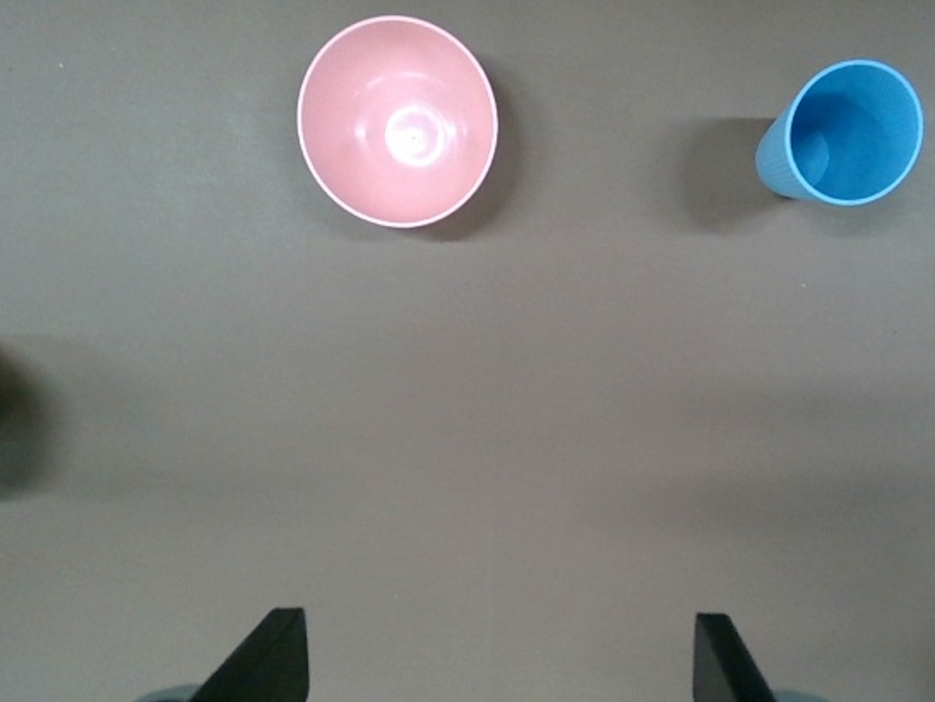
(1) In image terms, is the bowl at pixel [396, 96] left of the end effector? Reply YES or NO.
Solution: YES
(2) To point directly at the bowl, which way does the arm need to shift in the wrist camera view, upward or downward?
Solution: Move up in the image.
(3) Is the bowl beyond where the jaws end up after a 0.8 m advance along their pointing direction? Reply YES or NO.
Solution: NO
